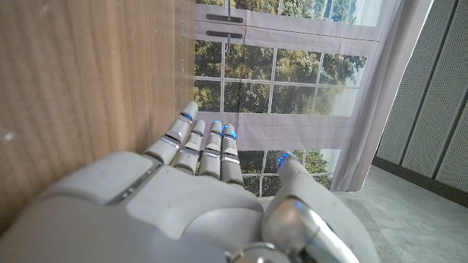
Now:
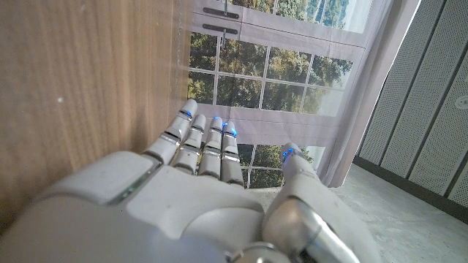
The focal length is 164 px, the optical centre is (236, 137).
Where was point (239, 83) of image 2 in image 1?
[246, 88]
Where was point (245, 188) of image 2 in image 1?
[256, 194]
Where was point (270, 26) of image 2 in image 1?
[275, 27]
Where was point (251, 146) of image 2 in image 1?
[262, 152]
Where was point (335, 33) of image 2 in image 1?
[345, 28]
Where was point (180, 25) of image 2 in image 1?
[183, 33]
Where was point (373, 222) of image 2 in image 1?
[400, 229]
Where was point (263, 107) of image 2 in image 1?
[273, 111]
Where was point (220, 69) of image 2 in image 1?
[226, 75]
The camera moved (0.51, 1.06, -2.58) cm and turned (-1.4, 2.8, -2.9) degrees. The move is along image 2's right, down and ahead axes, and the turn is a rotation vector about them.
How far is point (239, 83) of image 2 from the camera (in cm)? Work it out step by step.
Match in image 1: (246, 88)
Lens distortion: small
With the camera's turn undone = (246, 88) rotated by (1.4, -2.8, 2.9) degrees = (241, 84)
Disparity in x = 241 - 239 = 2 px, too small to triangulate
Depth ≈ 64.5 cm
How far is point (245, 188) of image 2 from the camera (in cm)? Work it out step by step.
Match in image 1: (256, 194)
Lens distortion: small
With the camera's turn undone = (256, 194) rotated by (1.4, -2.8, 2.9) degrees = (245, 190)
Disparity in y = 190 - 188 = 2 px, too small to triangulate
Depth ≈ 81.6 cm
